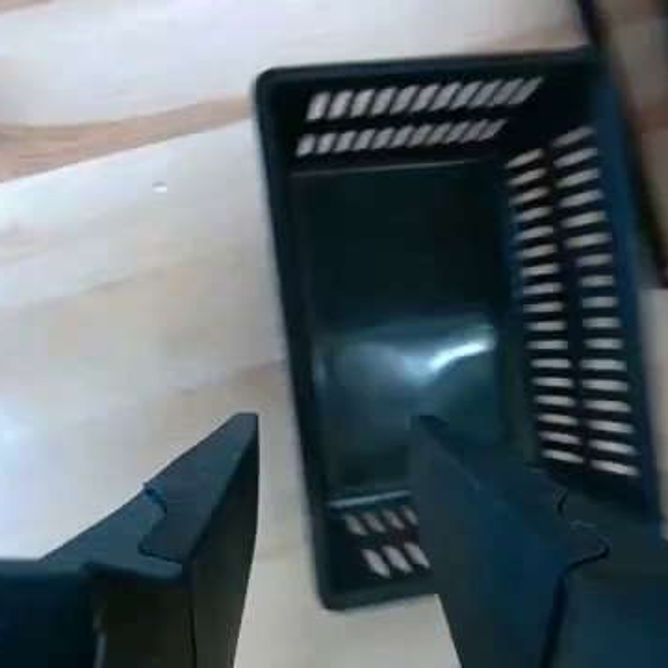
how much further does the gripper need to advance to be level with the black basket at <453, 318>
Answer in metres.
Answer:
about 0.123 m
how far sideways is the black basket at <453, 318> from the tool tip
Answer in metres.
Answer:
0.052 m right
